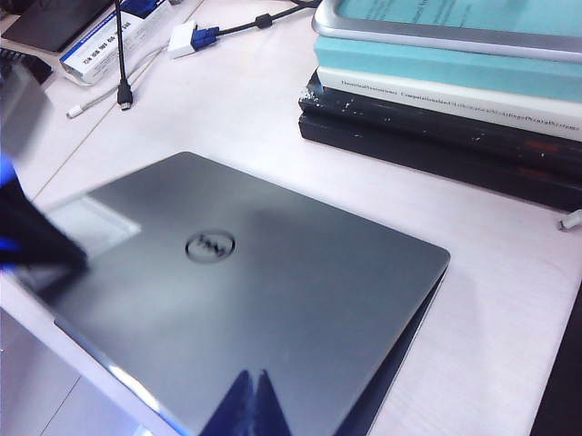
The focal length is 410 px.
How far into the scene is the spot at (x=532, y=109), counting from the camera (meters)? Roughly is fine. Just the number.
0.32

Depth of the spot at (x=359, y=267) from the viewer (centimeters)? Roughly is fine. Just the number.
32

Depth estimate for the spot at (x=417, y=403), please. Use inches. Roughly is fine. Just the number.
12

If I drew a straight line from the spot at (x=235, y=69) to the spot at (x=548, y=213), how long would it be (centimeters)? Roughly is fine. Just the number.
42

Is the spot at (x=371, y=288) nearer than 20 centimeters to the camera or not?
no

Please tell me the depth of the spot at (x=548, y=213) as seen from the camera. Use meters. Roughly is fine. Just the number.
0.35

